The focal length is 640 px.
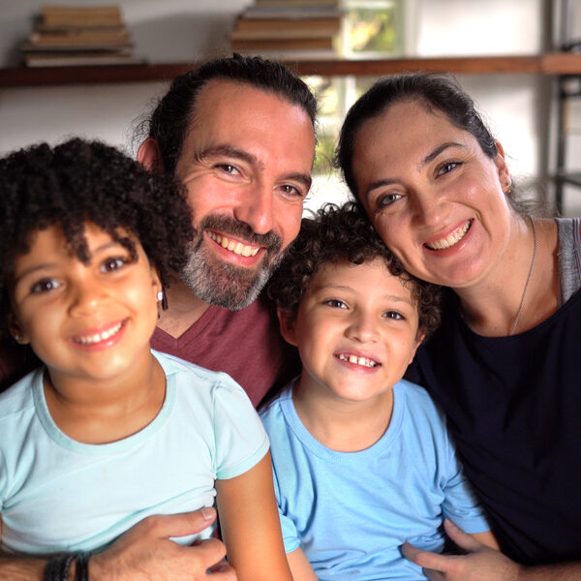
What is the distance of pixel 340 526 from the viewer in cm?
145

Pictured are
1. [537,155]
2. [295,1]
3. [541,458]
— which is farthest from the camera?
[537,155]

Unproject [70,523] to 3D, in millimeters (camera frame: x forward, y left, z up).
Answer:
(1111, 382, -404)

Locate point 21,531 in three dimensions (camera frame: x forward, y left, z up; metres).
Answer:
(1.12, 0.47, -0.42)

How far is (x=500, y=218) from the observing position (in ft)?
4.65

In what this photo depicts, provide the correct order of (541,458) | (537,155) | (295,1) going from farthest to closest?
(537,155)
(295,1)
(541,458)

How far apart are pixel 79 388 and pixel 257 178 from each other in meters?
0.63

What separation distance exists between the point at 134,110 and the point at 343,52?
124 cm

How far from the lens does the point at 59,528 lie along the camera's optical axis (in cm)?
111

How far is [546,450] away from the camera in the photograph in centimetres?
136

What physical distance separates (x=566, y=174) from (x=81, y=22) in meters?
2.60

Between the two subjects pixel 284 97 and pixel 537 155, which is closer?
pixel 284 97

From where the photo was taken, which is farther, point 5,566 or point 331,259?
point 331,259

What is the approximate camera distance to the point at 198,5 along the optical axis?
3379mm

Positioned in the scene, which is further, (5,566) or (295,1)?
(295,1)

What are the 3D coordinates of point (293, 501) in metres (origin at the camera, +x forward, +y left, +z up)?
(1.45, -0.01, -0.48)

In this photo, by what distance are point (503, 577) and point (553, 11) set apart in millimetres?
3218

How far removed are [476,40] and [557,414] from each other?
9.23 feet

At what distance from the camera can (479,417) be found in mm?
1446

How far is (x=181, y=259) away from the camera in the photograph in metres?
1.29

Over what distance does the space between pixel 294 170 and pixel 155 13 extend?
7.70ft

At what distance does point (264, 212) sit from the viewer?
1447 mm

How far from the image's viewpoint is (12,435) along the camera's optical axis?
1.12 metres
